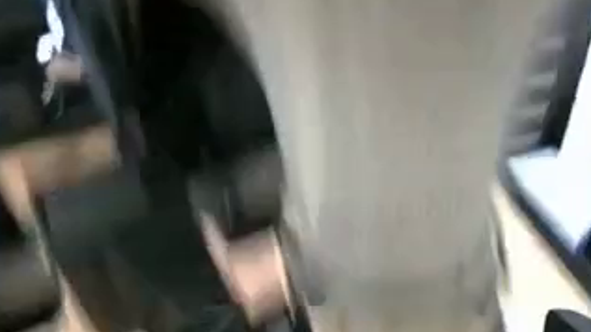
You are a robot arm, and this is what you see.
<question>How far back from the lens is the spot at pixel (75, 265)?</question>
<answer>15.3 centimeters.</answer>
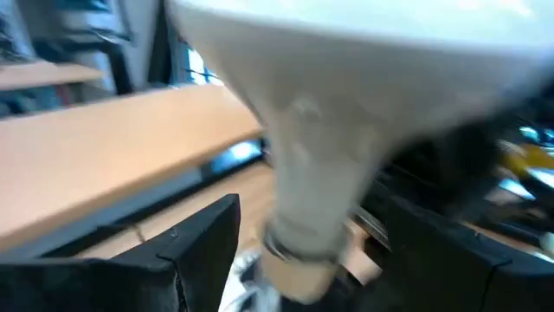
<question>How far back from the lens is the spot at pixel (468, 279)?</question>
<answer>6.2 centimeters.</answer>
